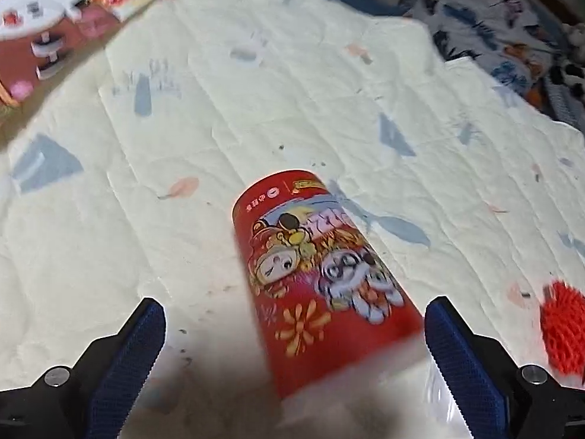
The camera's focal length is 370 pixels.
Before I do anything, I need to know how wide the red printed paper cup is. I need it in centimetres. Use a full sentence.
The red printed paper cup is approximately 6.2 cm in width.
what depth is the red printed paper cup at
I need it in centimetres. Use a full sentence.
From where the picture was taken, the red printed paper cup is about 13.5 cm away.
